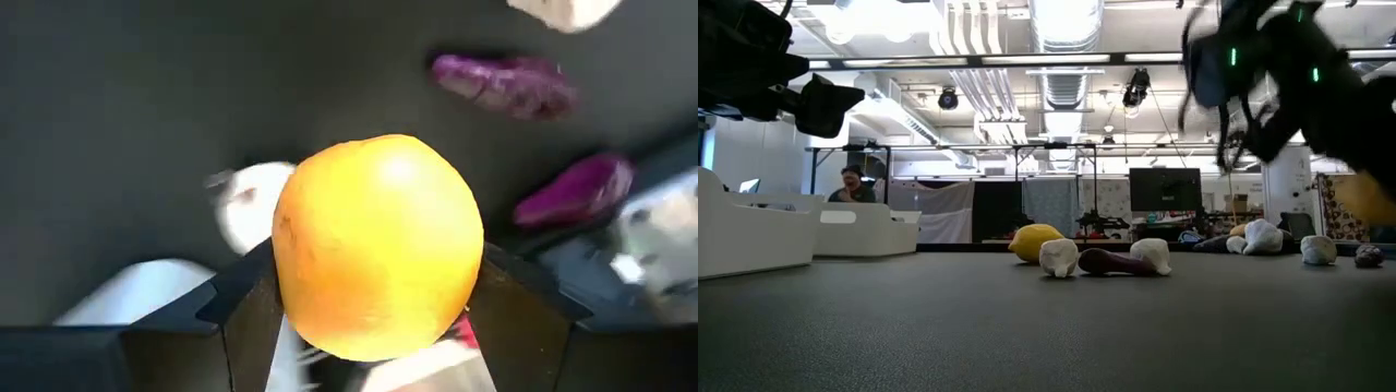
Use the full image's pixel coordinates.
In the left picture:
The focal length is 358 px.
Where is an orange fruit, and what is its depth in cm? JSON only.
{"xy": [378, 245], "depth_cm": 7.3}
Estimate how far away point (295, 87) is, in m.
0.15
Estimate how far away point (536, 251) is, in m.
0.21
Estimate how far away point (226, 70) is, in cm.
14.5
